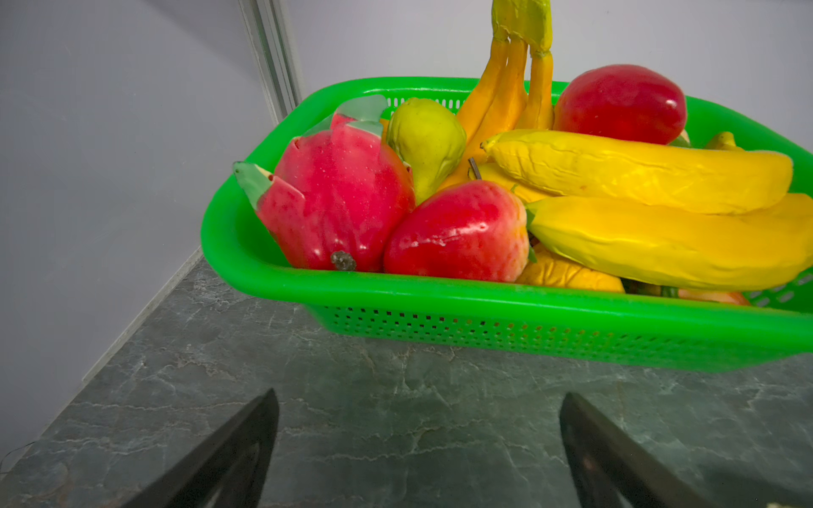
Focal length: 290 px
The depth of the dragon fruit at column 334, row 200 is 14cm.
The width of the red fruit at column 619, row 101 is 4cm.
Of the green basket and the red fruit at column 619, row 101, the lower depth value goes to the green basket.
